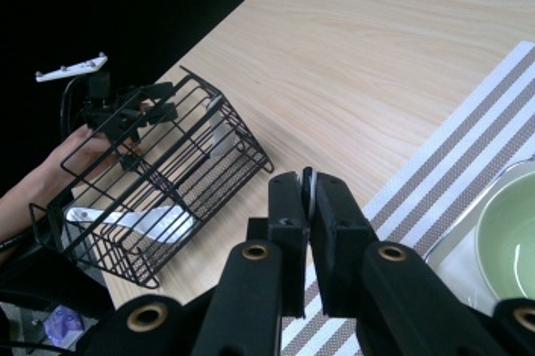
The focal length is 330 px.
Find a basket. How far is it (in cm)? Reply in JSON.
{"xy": [125, 215], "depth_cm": 35.8}
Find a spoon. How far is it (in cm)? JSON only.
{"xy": [162, 223], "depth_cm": 35.9}
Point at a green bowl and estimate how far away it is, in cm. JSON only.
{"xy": [532, 232], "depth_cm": 23.9}
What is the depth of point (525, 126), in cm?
30.7
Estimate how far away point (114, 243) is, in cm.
39.0
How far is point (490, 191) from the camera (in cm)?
28.5
